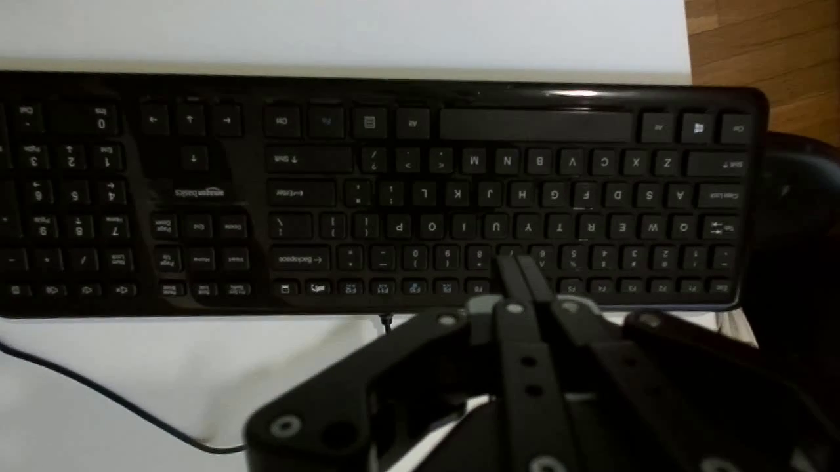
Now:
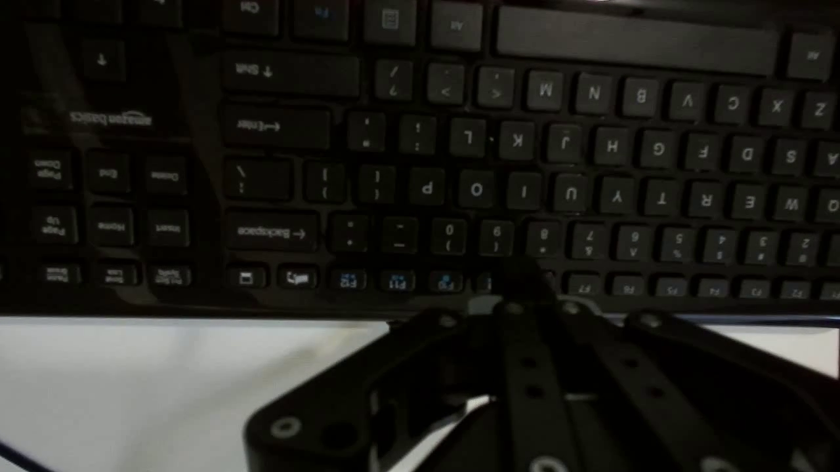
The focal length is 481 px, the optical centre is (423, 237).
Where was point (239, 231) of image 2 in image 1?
[279, 259]
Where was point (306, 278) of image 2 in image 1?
[323, 288]
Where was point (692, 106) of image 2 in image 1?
[575, 165]
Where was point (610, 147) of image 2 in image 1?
[521, 195]
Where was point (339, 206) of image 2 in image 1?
[343, 241]
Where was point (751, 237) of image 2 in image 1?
[626, 251]
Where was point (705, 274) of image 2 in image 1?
[596, 277]
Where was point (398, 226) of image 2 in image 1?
[382, 252]
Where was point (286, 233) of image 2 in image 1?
[309, 259]
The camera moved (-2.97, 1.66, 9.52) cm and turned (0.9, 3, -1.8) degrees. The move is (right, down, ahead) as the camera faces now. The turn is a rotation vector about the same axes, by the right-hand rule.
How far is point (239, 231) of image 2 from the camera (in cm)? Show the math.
In image 1: (279, 259)
Lens distortion: small
Without the rotation = (279, 259) rotated by (-0.9, -3, 1.8) degrees = (250, 262)
Shift in y = 262 − 231 = 31 px
Pixels from centre = 262 − 237 = 25 px
Depth = (focal length × move down − pixels from centre × move ahead) / shift = (481 × 1.66 − 25 × 9.52) / 31 = (798.46 − 238) / 31 = 560.46 / 31 = 18.1 cm
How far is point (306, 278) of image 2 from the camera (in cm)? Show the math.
In image 1: (323, 288)
Lens distortion: small
Without the rotation = (323, 288) rotated by (-0.9, -3, 1.8) degrees = (295, 293)
Shift in y = 293 − 278 = 15 px
Pixels from centre = 293 − 237 = 56 px
Depth = (focal length × move down − pixels from centre × move ahead) / shift = (481 × 1.66 − 56 × 9.52) / 15 = (798.46 − 533.12) / 15 = 265.34 / 15 = 17.7 cm
